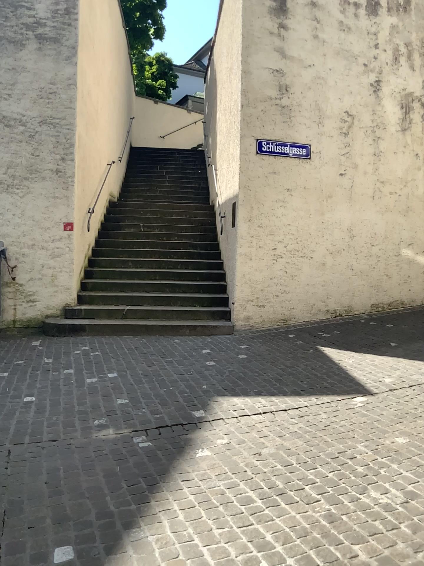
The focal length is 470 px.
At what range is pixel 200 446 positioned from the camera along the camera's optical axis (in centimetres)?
325

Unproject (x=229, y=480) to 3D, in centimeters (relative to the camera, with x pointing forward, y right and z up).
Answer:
(277, 10, -117)

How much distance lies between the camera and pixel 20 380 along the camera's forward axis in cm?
466

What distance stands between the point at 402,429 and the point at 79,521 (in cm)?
234

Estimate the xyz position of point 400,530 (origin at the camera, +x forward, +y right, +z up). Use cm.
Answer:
(228, 90, -121)

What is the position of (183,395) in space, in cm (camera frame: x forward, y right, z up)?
(434, -27, -105)

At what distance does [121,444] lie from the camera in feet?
10.8

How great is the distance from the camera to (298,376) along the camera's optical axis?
4.82 metres

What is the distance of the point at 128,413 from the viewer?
3.90 metres

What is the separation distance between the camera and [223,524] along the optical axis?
231cm

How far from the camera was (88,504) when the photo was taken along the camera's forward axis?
252cm

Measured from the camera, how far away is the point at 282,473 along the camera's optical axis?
283 centimetres

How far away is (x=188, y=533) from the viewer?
7.35 ft

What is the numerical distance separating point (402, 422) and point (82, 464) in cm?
236
